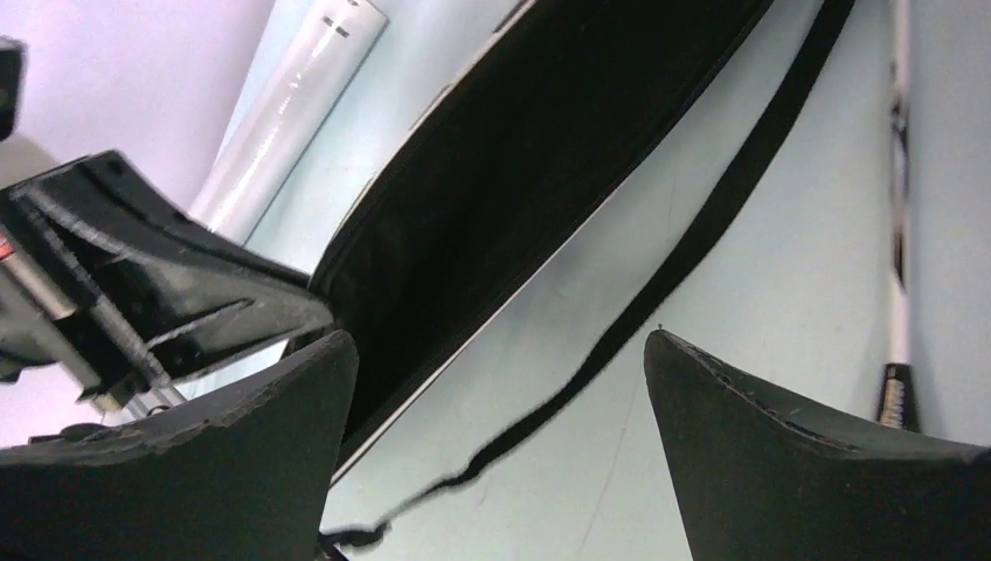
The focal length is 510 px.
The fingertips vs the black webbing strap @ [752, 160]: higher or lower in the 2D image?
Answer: lower
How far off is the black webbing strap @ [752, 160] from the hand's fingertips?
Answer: ~210 mm
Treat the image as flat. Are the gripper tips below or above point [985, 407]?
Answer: above
